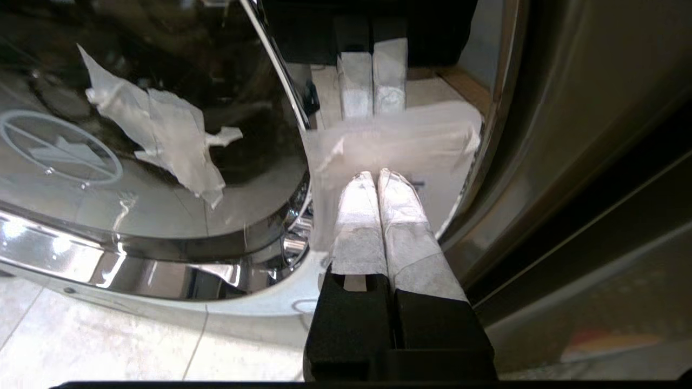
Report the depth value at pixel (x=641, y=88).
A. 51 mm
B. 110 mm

B. 110 mm

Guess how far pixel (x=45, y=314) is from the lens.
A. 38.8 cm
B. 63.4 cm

B. 63.4 cm

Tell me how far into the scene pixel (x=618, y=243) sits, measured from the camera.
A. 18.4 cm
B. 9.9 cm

A. 18.4 cm

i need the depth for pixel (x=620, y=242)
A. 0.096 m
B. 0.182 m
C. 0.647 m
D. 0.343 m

B. 0.182 m

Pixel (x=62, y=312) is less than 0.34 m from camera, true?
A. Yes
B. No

B. No

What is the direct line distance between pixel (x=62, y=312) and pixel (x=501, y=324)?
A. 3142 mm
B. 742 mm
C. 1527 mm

B. 742 mm

